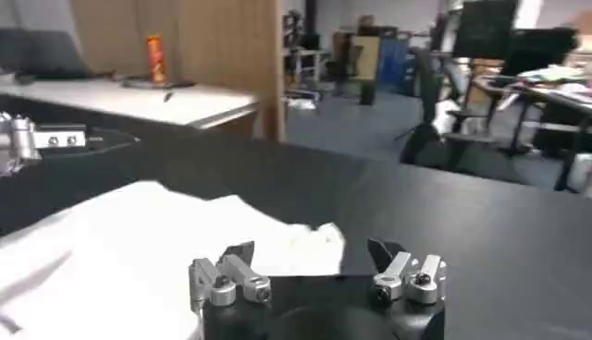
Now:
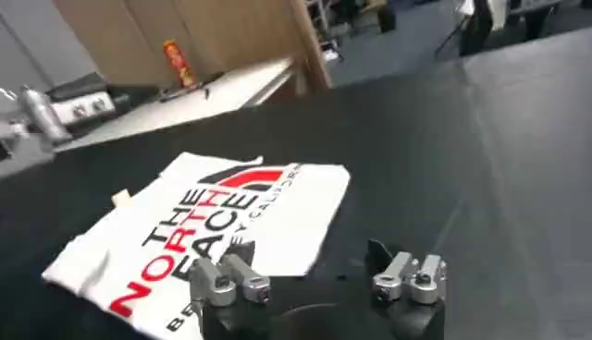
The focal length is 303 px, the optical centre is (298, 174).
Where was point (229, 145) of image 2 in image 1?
[153, 154]
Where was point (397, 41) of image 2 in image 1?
[368, 116]
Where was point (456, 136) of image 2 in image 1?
[319, 215]
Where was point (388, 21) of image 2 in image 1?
[367, 96]
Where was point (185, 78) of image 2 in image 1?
[157, 73]
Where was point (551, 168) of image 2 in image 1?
[355, 262]
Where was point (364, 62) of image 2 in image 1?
[334, 123]
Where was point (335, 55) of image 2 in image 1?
[312, 107]
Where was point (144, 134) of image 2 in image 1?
[86, 111]
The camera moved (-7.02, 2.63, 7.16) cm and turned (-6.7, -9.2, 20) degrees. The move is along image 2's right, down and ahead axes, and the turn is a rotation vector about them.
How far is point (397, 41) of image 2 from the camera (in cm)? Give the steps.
Same point in image 1: (368, 116)
Lens distortion: small
Corrected for the turn = (368, 116) rotated by (6.7, 9.2, -20) degrees = (391, 44)
Parallax in x = 391 − 397 = -6 px, too small to triangulate
Estimated depth ≈ 416.9 cm
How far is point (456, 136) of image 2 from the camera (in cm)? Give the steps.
Same point in image 1: (319, 215)
Lens distortion: small
Corrected for the turn = (319, 215) rotated by (6.7, 9.2, -20) degrees = (375, 162)
Parallax in x = 375 − 456 = -81 px
Pixels from centre = 375 − 298 = 77 px
Depth = (focal length × move right − pixels from centre × move ahead) / parallax = (303 × (-7.02) − 77 × 7.16) / (-81) = (-2127.06 − 551.32) / (-81) = -2678.38 / (-81) = 33.1 cm
